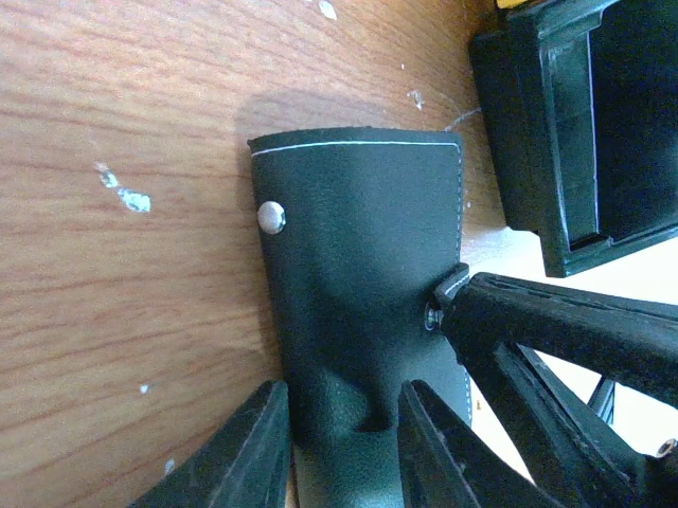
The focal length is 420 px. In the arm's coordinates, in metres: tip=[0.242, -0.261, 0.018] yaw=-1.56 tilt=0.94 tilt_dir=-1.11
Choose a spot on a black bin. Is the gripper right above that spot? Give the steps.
Black bin: at (577, 74)
Spot straight below the gripper: (341, 406)
Gap right in the image ≈ 0.100 m
Gap up in the image ≈ 0.095 m
Image right, in the arm's axes = (cos(yaw), sin(yaw)) = (cos(-1.56), sin(-1.56)) = (0.011, -1.000)
Image up, in the arm's axes = (-sin(yaw), cos(yaw)) = (1.000, 0.011)
Move = gap right * image right + gap up * image up = 0.100 * (0.011, -1.000) + 0.095 * (1.000, 0.011) = (0.096, -0.099) m
Target = tip + move = (0.242, -0.261) + (0.096, -0.099) = (0.338, -0.360) m
Length of the move = sqrt(0.096^2 + (-0.099)^2) = 0.138 m
Lined up (within 0.02 m)? 0.138 >= 0.02, so no
